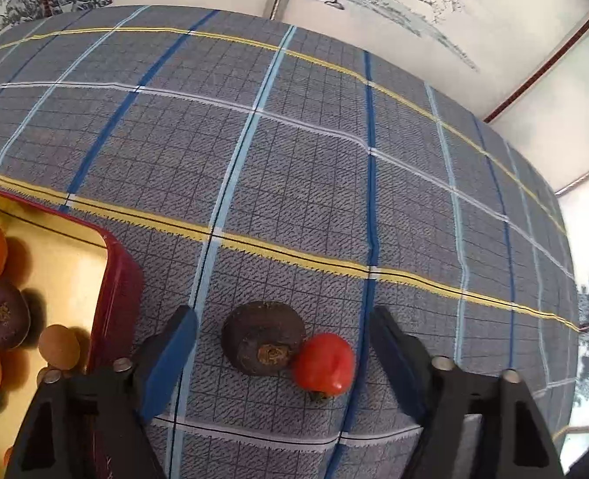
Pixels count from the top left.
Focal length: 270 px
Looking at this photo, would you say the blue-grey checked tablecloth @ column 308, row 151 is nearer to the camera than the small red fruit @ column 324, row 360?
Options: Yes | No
No
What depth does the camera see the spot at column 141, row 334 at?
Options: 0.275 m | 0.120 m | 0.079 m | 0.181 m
0.120 m
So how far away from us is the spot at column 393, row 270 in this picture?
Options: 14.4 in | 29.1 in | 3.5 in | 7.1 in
7.1 in
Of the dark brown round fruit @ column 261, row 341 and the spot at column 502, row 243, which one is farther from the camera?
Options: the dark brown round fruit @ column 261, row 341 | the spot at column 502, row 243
the spot at column 502, row 243
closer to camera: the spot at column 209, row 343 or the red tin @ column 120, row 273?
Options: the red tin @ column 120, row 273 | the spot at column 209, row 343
the red tin @ column 120, row 273
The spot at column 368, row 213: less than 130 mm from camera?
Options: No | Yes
No
